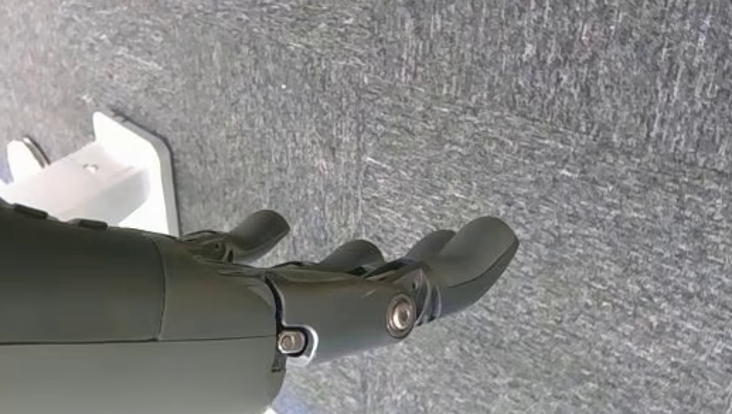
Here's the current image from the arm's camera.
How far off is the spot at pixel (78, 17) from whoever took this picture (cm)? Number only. 138.6
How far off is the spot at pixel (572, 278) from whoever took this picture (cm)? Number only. 74.9
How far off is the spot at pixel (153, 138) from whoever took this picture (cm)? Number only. 132.3
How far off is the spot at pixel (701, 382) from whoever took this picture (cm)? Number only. 68.9
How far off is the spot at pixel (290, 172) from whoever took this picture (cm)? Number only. 105.0
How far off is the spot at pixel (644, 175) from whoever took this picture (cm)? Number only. 64.4
